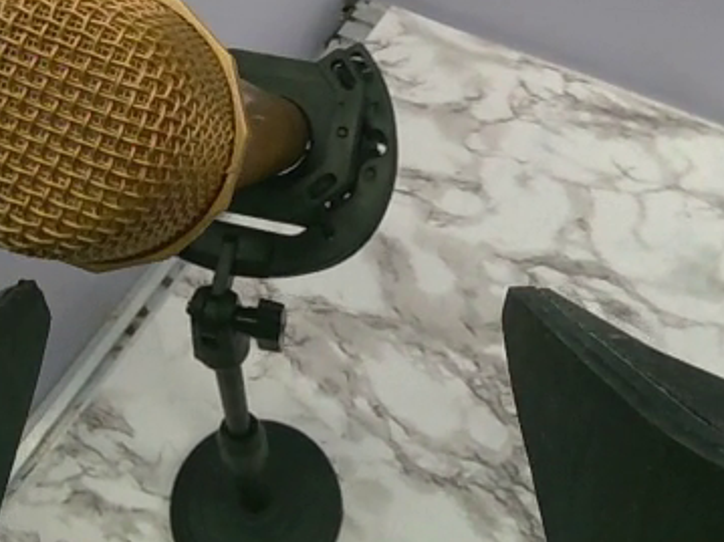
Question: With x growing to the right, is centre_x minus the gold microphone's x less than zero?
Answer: no

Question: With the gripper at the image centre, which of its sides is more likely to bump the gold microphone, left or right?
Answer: left

